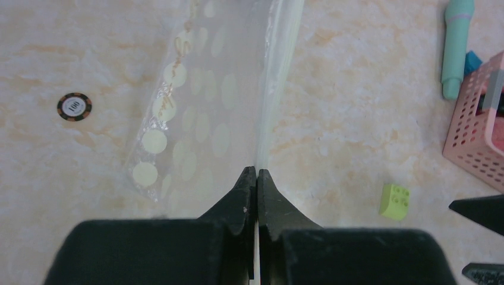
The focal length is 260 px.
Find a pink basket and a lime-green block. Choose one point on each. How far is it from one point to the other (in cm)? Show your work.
Pink basket: at (471, 151), depth ≈ 39.0 cm
Lime-green block: at (394, 205), depth ≈ 37.3 cm
Offset across the image ≈ 15.1 cm
Depth offset = 39.0 − 37.3 = 1.7 cm
Total distance = √(offset across the image² + depth offset²) = √(15.1² + 1.7²) = 15.2 cm
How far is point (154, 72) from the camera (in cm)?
36.9
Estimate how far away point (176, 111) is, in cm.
36.1
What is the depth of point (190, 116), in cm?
36.1
